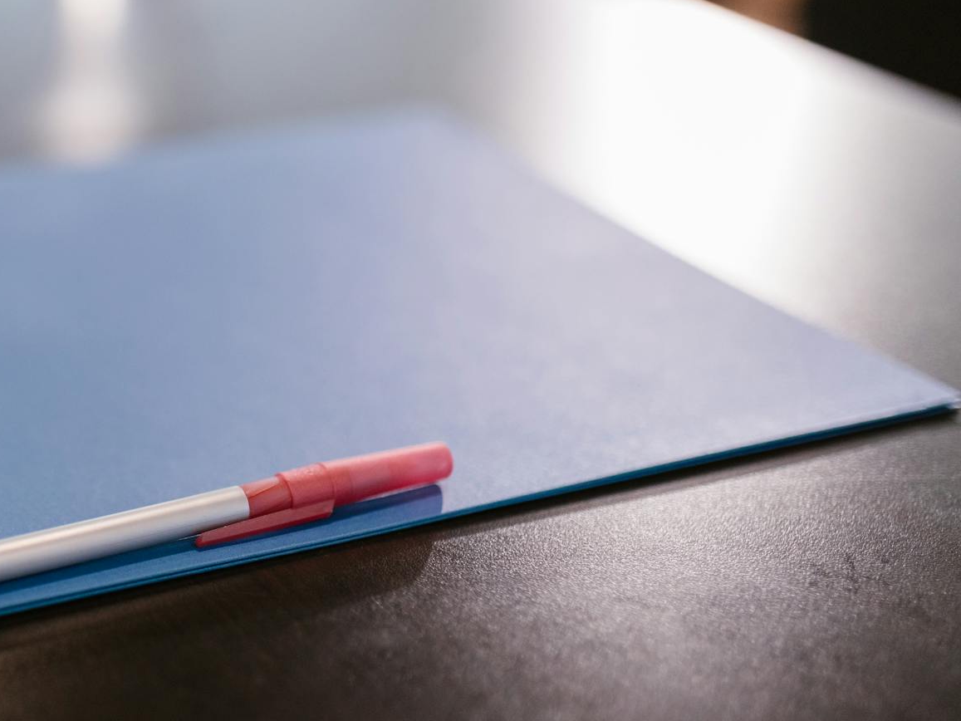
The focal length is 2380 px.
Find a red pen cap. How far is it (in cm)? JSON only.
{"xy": [331, 489], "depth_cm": 53.6}
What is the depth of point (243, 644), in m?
0.503
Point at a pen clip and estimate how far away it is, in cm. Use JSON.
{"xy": [266, 522], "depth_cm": 53.2}
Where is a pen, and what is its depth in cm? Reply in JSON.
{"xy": [123, 533], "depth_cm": 51.8}
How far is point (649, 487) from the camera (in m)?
0.556
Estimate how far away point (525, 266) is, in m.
0.660
